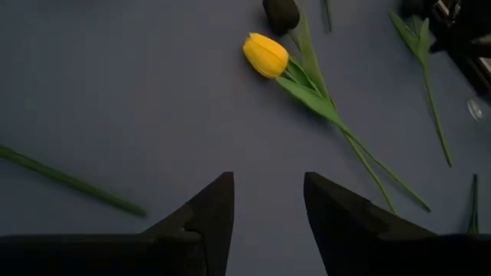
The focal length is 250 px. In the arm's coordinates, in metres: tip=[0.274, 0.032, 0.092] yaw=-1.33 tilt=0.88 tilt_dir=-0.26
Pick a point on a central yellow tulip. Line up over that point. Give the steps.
Central yellow tulip: pixel (267, 56)
Going straight down, the gripper lands at: (198, 208)
Offset right in the picture: about 0.048 m
Offset up in the picture: about 0.141 m
Picture right, in the arm's axes = (cos(yaw), sin(yaw)) = (cos(-1.33), sin(-1.33)) = (0.238, -0.971)
Picture up, in the arm's axes = (-sin(yaw), cos(yaw)) = (0.971, 0.238)
Move = offset right * picture right + offset up * picture up = 0.048 * (0.238, -0.971) + 0.141 * (0.971, 0.238) = (0.148, -0.013) m
Goal = tip + move = (0.274, 0.032) + (0.148, -0.013) = (0.422, 0.019) m
Length of the move = sqrt(0.148^2 + (-0.013)^2) = 0.149 m
Lined up before moving (within 0.02 m)? 0.149 >= 0.02, so no
